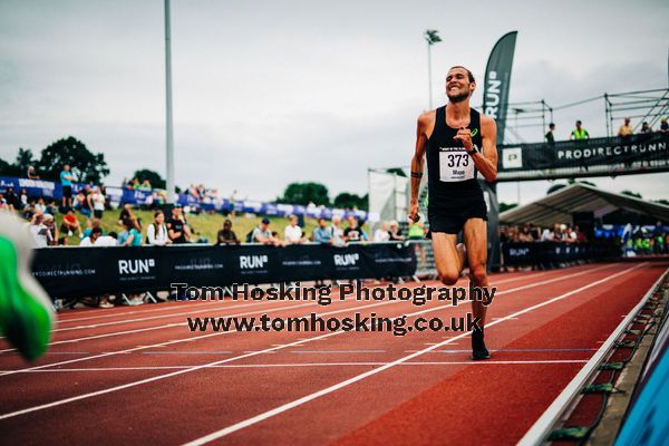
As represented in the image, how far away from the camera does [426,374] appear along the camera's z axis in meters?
5.62

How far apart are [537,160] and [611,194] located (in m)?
13.1

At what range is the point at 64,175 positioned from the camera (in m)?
25.6

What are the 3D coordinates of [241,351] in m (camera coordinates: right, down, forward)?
(-1.03, 1.43, 7.36)

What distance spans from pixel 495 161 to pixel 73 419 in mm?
3956

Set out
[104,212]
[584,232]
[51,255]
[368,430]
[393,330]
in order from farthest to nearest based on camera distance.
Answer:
[584,232], [104,212], [51,255], [393,330], [368,430]

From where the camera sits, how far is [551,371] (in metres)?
5.45

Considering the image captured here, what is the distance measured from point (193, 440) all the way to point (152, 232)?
12.5m

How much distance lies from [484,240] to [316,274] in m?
13.0

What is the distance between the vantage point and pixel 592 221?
44.9 metres

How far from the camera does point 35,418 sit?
4.45m

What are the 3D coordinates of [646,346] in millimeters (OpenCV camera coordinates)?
(2870, 1135, 6113)

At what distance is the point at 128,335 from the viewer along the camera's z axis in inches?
369

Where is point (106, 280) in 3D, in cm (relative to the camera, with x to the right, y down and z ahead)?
(-495, 125, 1441)

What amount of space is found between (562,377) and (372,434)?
6.86ft

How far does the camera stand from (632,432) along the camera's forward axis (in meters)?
2.71

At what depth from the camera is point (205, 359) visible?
6.87 meters

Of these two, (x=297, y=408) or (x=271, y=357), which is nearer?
(x=297, y=408)

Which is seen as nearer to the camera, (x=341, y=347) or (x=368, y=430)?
(x=368, y=430)

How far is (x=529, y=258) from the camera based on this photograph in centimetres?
3055

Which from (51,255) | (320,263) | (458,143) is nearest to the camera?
(458,143)

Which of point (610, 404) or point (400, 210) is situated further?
point (400, 210)

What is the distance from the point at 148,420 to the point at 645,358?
12.6 ft
